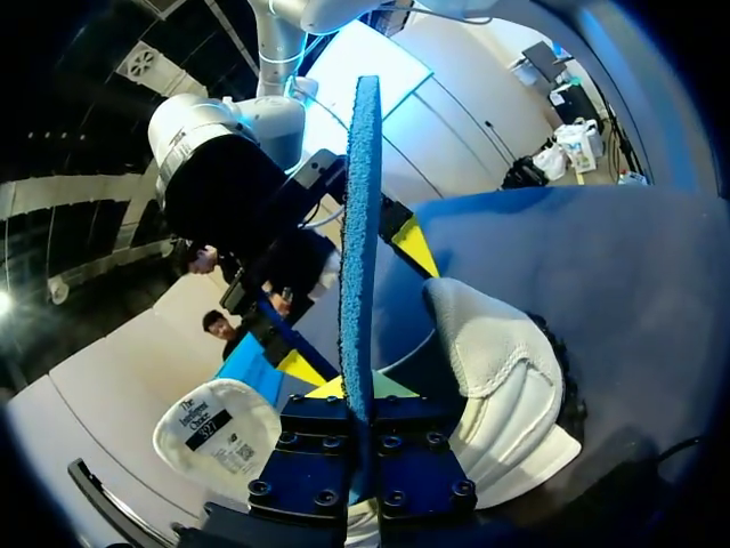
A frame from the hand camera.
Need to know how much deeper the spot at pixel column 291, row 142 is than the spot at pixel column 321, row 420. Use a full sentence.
From the camera, the spot at pixel column 291, row 142 is more distant than the spot at pixel column 321, row 420 by 0.200m.
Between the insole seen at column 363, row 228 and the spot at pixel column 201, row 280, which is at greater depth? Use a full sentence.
Of the insole seen at column 363, row 228 and the spot at pixel column 201, row 280, the camera is farther from the spot at pixel column 201, row 280.
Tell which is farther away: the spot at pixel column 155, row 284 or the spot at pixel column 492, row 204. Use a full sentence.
Of the two, the spot at pixel column 155, row 284 and the spot at pixel column 492, row 204, the farther is the spot at pixel column 155, row 284.
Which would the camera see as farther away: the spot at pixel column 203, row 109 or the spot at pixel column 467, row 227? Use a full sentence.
Of the spot at pixel column 203, row 109 and the spot at pixel column 467, row 227, the more distant from the viewpoint is the spot at pixel column 467, row 227.
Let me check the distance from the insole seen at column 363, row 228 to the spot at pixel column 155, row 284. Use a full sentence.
A straight line from the insole seen at column 363, row 228 to the spot at pixel column 155, row 284 would be 6.042m long.
